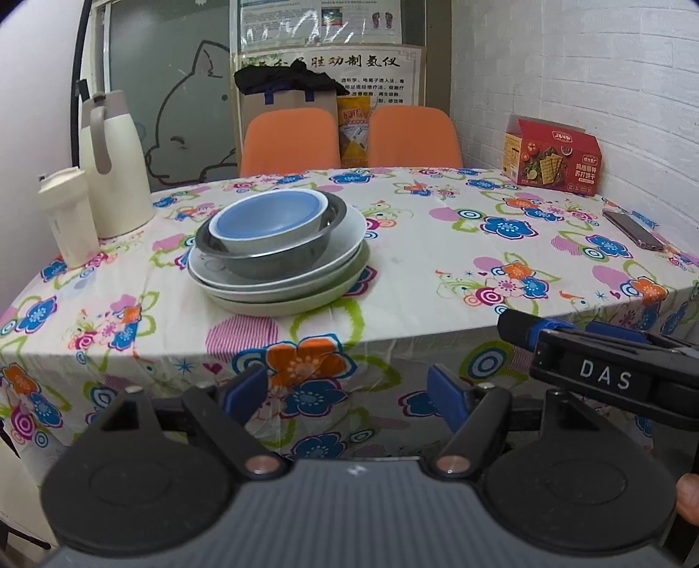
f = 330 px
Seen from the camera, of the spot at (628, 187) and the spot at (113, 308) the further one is the spot at (628, 187).
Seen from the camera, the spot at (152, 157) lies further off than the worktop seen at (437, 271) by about 109.3 cm.
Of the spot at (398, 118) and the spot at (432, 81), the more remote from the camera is the spot at (432, 81).
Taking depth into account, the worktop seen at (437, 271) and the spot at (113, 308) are 34.7 cm apart.
